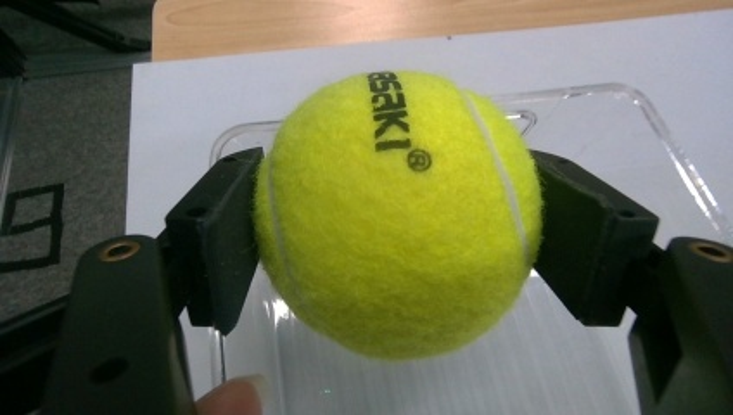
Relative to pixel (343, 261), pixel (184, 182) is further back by 11.7 centimeters.
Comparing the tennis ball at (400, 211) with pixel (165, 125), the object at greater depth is pixel (165, 125).
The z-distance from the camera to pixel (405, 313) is 7.7 centimeters.
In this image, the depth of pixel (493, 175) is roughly 7.7 centimeters.
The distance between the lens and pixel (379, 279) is 7.5 centimeters.
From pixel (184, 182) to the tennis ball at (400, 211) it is 15.7 centimeters.
